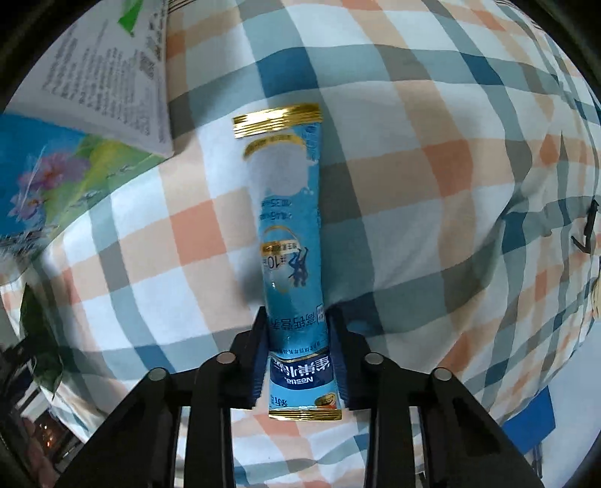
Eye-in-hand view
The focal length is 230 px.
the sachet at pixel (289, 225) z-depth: 0.095 m
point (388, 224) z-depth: 0.106 m
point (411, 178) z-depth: 0.101 m
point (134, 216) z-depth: 0.110 m
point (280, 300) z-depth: 0.097 m
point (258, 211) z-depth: 0.099 m
